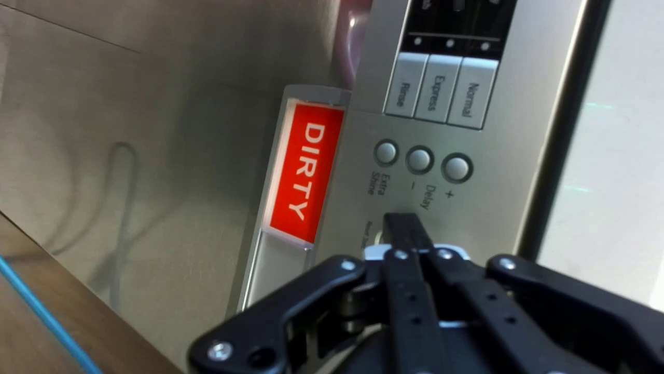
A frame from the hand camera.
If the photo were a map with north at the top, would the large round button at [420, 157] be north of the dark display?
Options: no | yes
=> no
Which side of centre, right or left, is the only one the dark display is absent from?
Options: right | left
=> left
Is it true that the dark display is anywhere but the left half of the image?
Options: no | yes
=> yes
